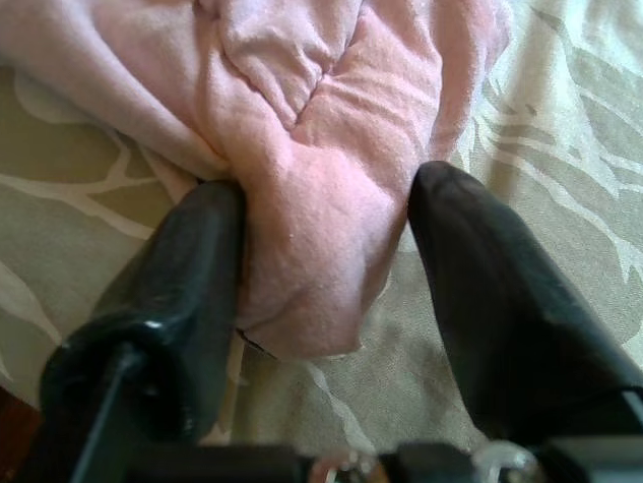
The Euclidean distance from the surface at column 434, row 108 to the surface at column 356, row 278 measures 54 mm.
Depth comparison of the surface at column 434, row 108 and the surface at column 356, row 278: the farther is the surface at column 434, row 108.
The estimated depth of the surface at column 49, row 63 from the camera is 86 mm.
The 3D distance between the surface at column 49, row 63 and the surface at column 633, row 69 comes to 186 mm.
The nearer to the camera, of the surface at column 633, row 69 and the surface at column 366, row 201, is the surface at column 366, row 201.
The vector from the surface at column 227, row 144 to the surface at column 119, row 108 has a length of 27 mm.
